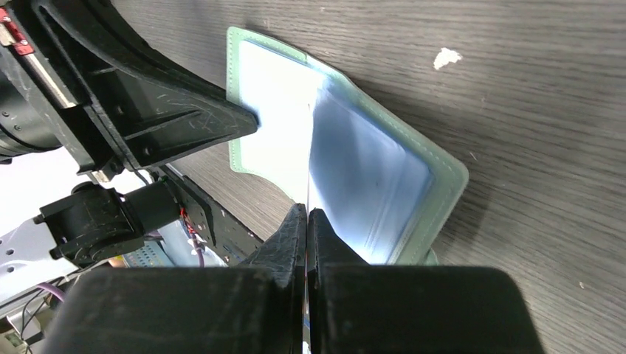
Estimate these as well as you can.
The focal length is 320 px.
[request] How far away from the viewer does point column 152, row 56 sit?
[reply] about 19.4 cm
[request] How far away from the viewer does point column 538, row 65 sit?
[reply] about 9.5 cm
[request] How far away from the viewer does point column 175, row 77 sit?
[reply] about 19.2 cm
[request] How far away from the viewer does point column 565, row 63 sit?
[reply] about 9.0 cm
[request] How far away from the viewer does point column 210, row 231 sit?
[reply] about 40.6 cm
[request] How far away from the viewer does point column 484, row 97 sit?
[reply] about 11.0 cm
